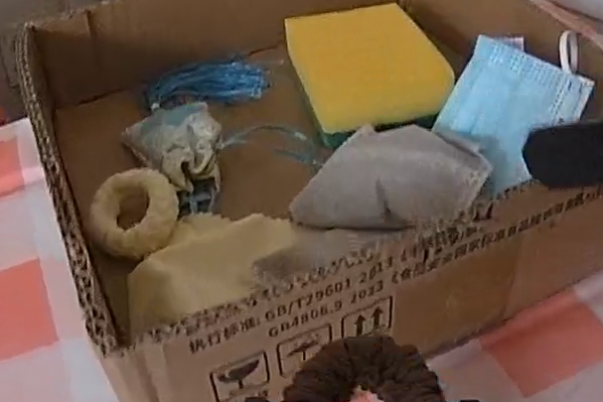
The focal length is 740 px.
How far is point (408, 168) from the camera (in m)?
0.30
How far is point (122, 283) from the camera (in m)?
0.29
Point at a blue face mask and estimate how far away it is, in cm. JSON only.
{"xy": [509, 91], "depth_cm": 32.2}
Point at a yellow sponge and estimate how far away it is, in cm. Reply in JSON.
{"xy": [365, 65], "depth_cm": 36.9}
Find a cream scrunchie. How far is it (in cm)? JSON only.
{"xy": [150, 234], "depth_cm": 29.7}
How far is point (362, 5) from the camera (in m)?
0.46
